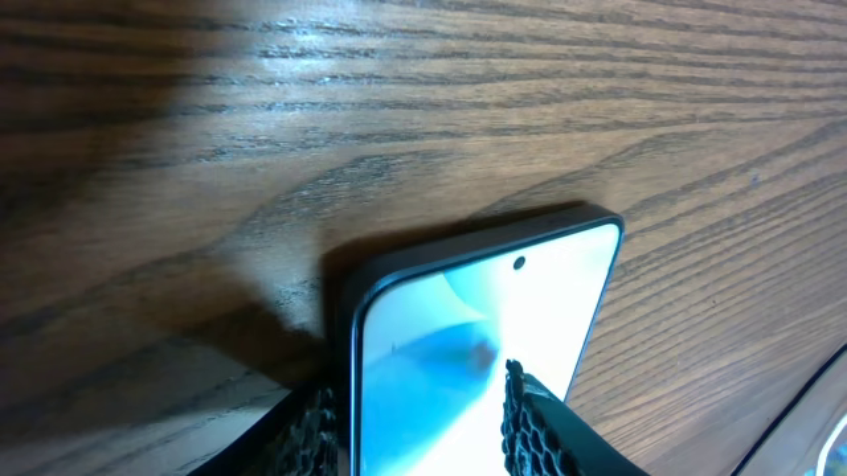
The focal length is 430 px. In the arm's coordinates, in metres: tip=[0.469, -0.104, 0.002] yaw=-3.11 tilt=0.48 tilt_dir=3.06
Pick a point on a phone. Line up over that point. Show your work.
Phone: pixel (483, 298)
Going straight down, the gripper lands at: (420, 390)
Offset right in the picture ≈ 0.015 m
Offset up in the picture ≈ 0.022 m
Picture right, in the arm's axes = (cos(yaw), sin(yaw)) = (cos(-3.11), sin(-3.11)) = (-1.000, -0.032)
Picture up, in the arm's axes = (-sin(yaw), cos(yaw)) = (0.032, -1.000)
Move = offset right × picture right + offset up × picture up = 0.015 × (-1.000, -0.032) + 0.022 × (0.032, -1.000) = (-0.014, -0.022) m
Goal = tip + move = (0.469, -0.104) + (-0.014, -0.022) = (0.455, -0.126) m
Distance to move = √((-0.014)² + (-0.022)²) = 0.026 m
Lined up already (within 0.02 m)? 0.026 ≥ 0.02, so no
